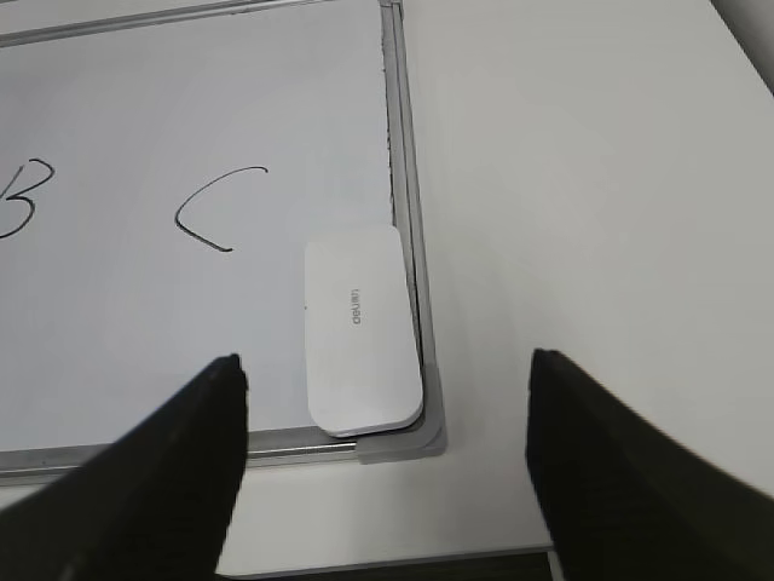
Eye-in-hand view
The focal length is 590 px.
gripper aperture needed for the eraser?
The eraser: about 6.3 cm.
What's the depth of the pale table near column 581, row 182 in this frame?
Depth: 41.9 cm.
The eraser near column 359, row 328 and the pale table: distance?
Somewhere around 19.7 cm.
